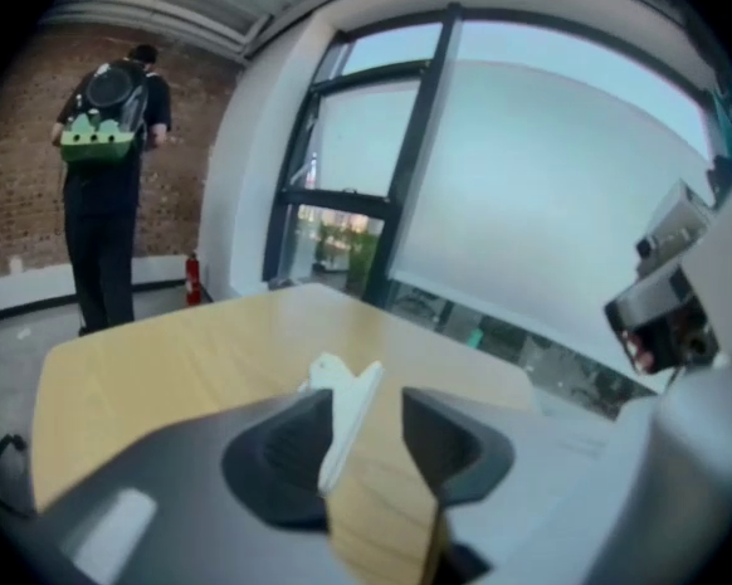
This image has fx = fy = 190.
Along the camera's viewing axis, the spot at 229,208 is 1.09 m out.
Along the camera's viewing axis, the spot at 457,380 is 0.28 m out.
Along the camera's viewing axis, the spot at 437,222 is 0.79 m out.
Along the camera's viewing axis, the spot at 349,452 is 0.15 m out.
Along the camera's viewing axis, the spot at 359,180 is 1.00 m out.
Along the camera's viewing axis, the spot at 218,149 is 1.30 m out.
